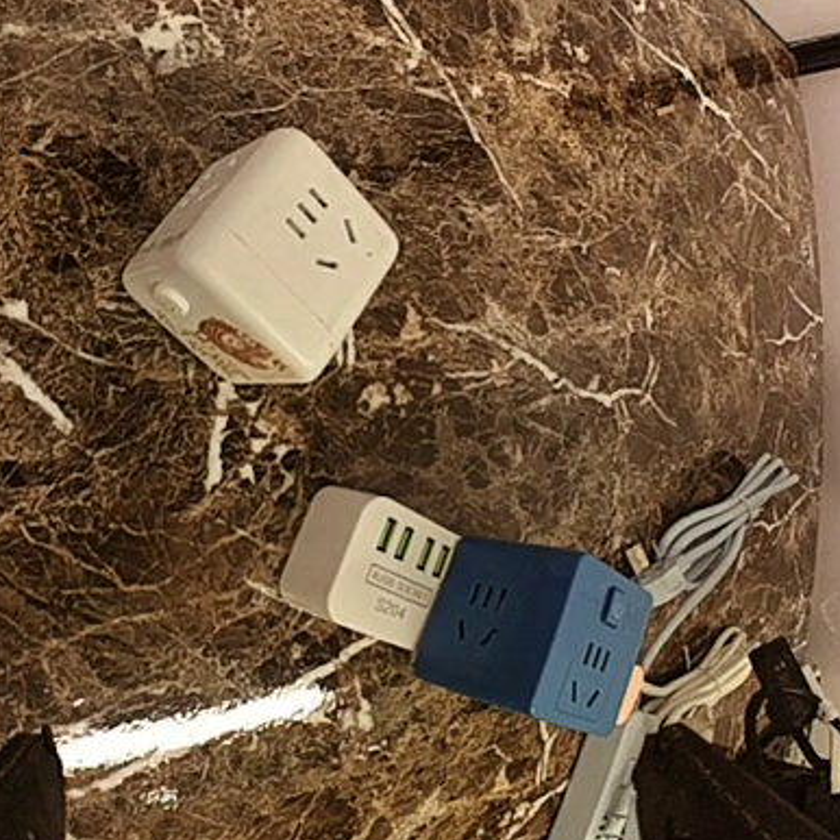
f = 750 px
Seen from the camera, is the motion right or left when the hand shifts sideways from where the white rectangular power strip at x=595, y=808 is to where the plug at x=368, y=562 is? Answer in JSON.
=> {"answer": "left"}
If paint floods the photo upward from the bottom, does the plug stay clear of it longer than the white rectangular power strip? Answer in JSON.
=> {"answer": "yes"}
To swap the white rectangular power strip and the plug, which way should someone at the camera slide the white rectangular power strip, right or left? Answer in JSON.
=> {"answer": "left"}
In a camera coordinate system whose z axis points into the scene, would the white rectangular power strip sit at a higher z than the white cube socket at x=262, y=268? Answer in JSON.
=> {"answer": "yes"}
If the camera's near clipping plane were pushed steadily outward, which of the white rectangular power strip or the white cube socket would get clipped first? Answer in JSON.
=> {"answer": "the white cube socket"}
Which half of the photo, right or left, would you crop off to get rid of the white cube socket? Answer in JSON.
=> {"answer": "left"}
